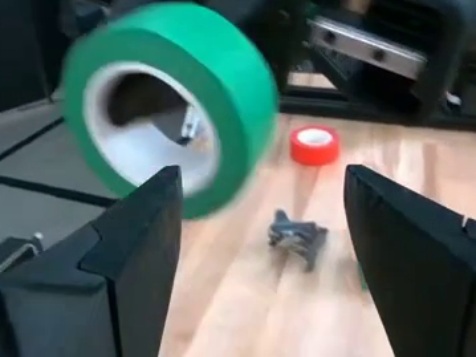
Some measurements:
From the fingertips, how would one move along the gripper's axes to arrive at the small grey staple remover? Measure in inches. A rough figure will do. Count right and down and forward as positive.
(2, 7, 9)
